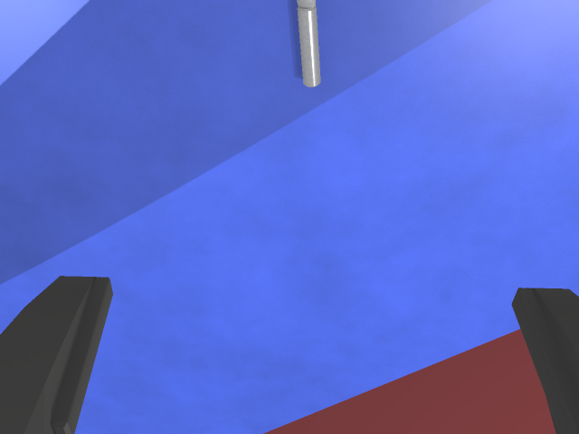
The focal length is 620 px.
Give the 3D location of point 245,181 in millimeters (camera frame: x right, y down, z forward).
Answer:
(-26, -21, 365)

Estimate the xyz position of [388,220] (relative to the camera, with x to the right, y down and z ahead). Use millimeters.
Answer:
(62, 2, 387)

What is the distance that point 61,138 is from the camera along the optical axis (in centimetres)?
34.2

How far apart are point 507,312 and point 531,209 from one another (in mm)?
99

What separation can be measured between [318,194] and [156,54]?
0.13 meters

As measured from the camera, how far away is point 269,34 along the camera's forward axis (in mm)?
303

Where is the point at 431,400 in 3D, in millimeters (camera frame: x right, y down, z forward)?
(151, 196, 662)

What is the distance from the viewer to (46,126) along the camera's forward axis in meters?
0.34

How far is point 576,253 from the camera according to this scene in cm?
40.9

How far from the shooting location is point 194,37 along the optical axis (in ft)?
1.00

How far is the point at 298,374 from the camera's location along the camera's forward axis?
1.640 ft

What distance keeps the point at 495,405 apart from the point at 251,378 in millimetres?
263

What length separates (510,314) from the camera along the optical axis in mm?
450

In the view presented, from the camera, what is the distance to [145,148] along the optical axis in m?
0.35

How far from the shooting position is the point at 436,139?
34.7cm

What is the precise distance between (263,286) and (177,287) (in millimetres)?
60
